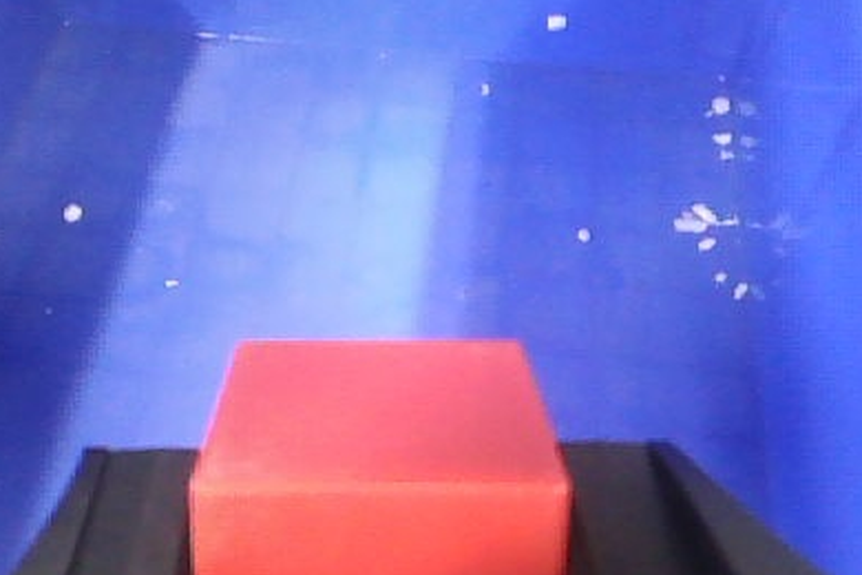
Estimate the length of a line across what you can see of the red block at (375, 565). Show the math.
Real size ≈ 3.2 cm
Endpoints: (195, 565), (562, 565)
Apparent size = 562 - 195 = 367 px
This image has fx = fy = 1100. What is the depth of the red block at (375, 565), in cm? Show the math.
Depth = focal length · real size / apparent size = 1100 · 3.2 / 367 = 9.6 cm
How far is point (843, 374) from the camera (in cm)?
33.9
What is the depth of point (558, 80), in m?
0.490
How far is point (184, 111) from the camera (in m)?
0.480
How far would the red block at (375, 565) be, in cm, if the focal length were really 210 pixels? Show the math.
Depth = focal length · real size / apparent size = 210 · 3.2 / 367 = 1.8 cm
